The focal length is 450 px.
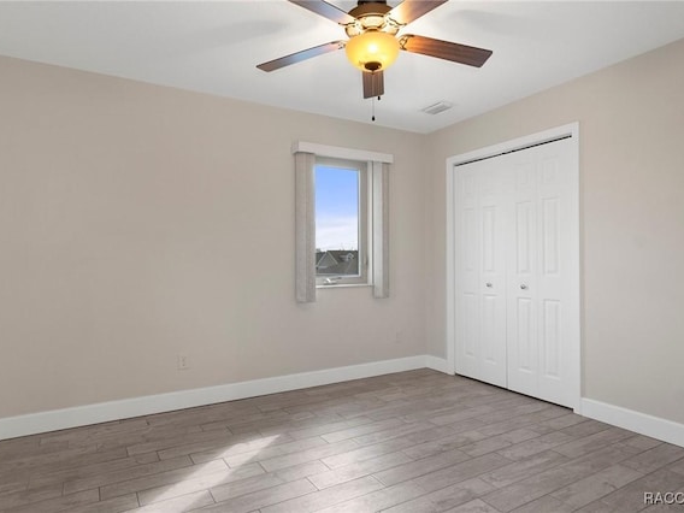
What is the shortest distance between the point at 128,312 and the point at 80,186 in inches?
39.2

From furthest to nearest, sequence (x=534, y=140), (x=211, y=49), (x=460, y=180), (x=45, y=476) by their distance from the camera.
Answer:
(x=460, y=180) → (x=534, y=140) → (x=211, y=49) → (x=45, y=476)

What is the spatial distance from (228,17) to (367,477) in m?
2.72

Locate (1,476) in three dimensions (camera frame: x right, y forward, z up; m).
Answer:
(-1.88, 2.53, -1.22)

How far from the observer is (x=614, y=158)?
3.23 meters

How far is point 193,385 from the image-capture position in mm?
3724

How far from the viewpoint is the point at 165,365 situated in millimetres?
3619

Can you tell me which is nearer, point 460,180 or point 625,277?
point 625,277

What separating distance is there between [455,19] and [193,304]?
281cm

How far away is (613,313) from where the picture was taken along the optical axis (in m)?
3.24

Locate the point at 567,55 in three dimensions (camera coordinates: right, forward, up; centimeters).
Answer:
(156, 311, 139)

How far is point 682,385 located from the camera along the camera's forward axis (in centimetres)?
284

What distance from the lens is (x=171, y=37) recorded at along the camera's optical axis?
113 inches

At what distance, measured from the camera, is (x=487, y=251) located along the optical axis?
4302 mm

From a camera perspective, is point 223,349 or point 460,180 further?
point 460,180

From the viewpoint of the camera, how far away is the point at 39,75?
322 centimetres

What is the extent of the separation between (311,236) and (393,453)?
2.11 m

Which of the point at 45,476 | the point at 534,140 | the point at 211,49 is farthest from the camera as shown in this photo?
the point at 534,140

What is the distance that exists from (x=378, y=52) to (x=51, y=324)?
113 inches

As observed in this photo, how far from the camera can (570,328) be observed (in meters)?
3.53

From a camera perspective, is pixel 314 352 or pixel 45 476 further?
pixel 314 352

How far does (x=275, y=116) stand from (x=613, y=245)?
2972mm

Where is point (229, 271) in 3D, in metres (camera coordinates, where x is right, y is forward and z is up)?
(-0.97, 3.90, -0.13)
